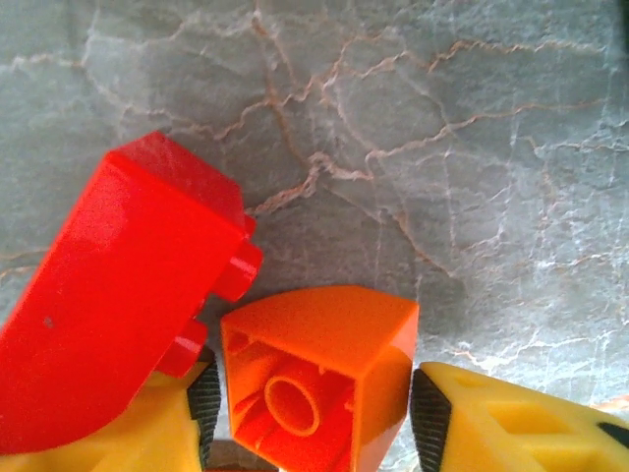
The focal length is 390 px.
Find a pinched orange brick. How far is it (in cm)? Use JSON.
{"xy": [324, 344], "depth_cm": 6.9}
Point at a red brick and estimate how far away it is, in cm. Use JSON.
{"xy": [109, 315], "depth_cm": 5.0}
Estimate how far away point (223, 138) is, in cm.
7.5
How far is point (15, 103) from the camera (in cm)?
6.7
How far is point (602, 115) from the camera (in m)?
0.090
